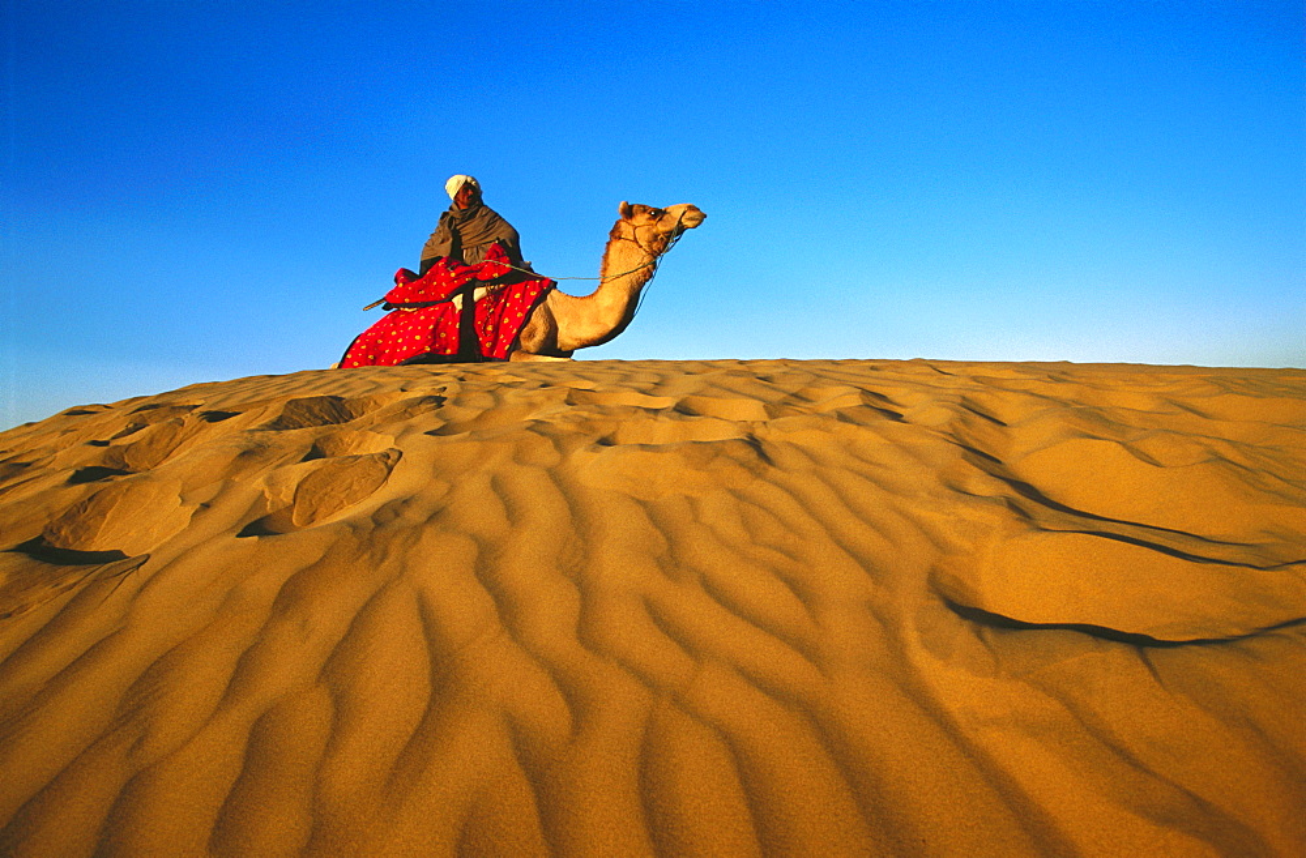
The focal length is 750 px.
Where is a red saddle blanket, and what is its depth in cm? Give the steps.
Location: (442, 317)
Opposite edges: (345, 351), (551, 281)
Apparent size = sqrt((551 - 345)^2 + (351 - 281)^2) = 218 px
Physical size ≈ 135.0 cm
Depth = focal length * physical size / apparent size = 750 * 135.0 / 218 = 464.4 cm
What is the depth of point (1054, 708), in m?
1.371
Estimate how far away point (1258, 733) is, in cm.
131.1
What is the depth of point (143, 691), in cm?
150.2
